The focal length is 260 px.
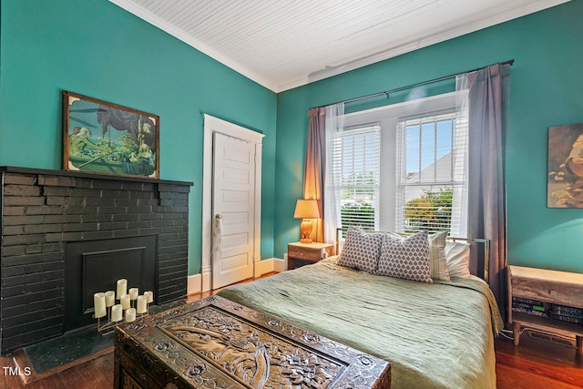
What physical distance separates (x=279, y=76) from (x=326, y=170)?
1.68 meters

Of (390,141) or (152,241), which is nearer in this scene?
(152,241)

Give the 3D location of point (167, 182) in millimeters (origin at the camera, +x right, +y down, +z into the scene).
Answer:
(-1323, -126, 2799)

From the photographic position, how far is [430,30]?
2918 mm

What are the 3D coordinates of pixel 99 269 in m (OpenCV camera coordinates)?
(-1.73, 0.67, 2.37)

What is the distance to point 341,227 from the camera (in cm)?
361

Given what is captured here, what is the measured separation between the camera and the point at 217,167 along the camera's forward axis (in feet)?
11.4

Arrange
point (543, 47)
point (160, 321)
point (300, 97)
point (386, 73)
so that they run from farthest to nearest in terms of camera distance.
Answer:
point (300, 97)
point (386, 73)
point (543, 47)
point (160, 321)

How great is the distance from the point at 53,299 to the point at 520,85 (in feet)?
14.7

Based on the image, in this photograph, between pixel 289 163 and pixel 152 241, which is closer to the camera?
pixel 152 241

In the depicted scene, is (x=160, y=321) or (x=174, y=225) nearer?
(x=160, y=321)

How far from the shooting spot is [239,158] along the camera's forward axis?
378cm

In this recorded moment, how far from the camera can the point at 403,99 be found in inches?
125

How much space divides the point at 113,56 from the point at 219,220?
205cm

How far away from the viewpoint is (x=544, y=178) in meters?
2.37

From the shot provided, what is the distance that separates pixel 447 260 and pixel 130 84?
11.4 ft

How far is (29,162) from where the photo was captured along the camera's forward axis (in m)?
2.07

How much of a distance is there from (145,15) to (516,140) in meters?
3.92

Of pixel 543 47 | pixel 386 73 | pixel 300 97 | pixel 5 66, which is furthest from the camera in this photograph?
pixel 300 97

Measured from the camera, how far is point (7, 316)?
6.11 feet

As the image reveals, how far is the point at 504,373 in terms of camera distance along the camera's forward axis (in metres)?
1.81

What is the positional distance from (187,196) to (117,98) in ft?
3.87

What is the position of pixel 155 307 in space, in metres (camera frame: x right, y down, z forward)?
(-1.41, 1.17, 2.71)
